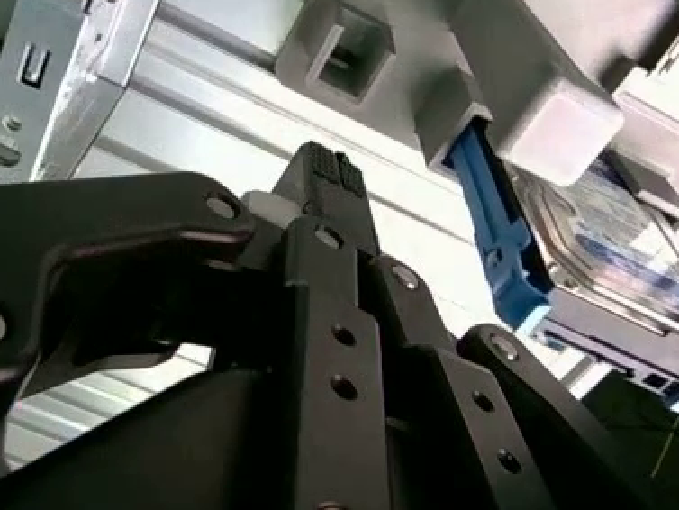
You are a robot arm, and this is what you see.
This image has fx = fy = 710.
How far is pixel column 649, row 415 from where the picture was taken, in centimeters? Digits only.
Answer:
161.8
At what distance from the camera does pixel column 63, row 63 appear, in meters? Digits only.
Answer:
0.167
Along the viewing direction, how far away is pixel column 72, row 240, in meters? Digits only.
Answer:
0.088
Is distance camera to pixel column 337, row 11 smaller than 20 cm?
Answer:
No
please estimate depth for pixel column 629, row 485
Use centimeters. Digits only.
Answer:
10.1
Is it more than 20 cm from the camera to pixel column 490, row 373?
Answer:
No
